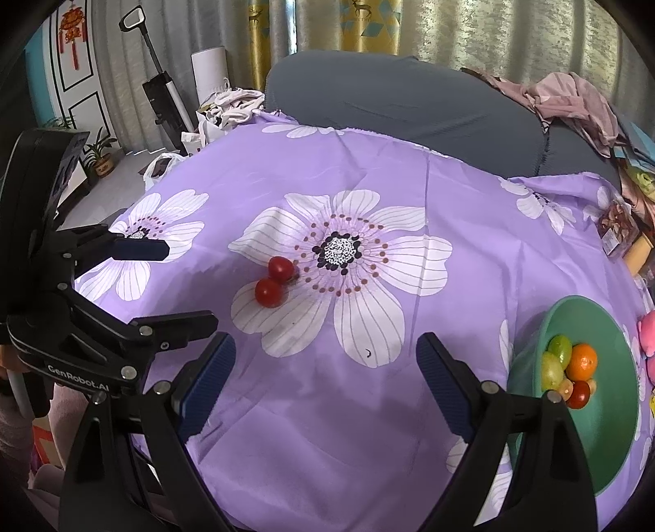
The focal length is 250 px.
To pick up the dark red tomato at <269, 292>, how wide is it across?
=> 2.8 cm.
Okay, the purple floral cloth versus the dark red tomato at <269, 292>: which one's closer to the camera?
=> The purple floral cloth.
